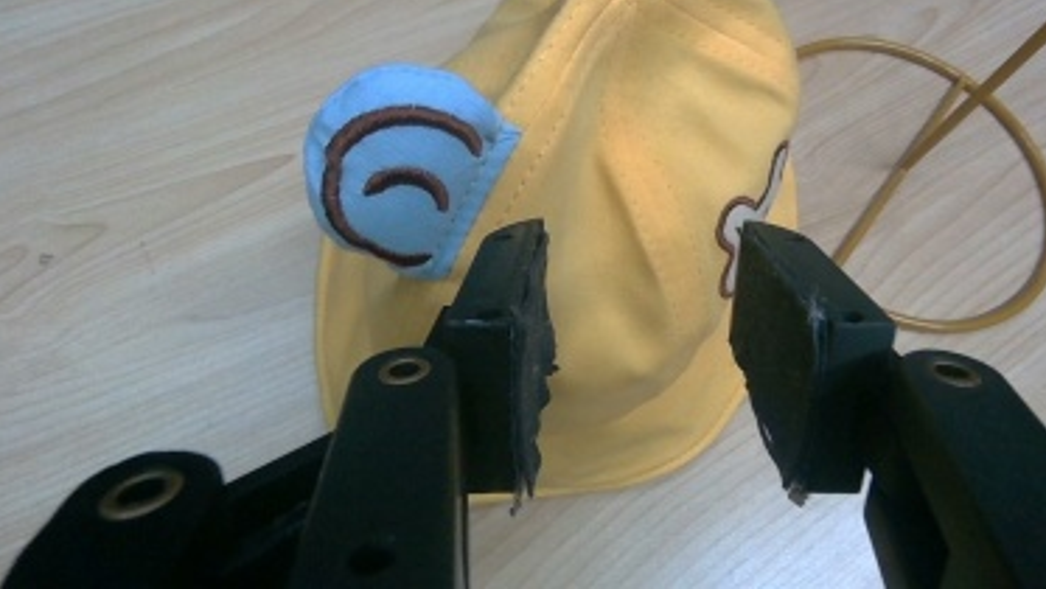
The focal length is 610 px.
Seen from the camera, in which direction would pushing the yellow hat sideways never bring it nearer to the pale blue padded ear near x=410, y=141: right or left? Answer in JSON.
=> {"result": "right"}
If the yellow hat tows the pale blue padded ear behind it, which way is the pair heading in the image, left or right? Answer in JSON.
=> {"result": "right"}
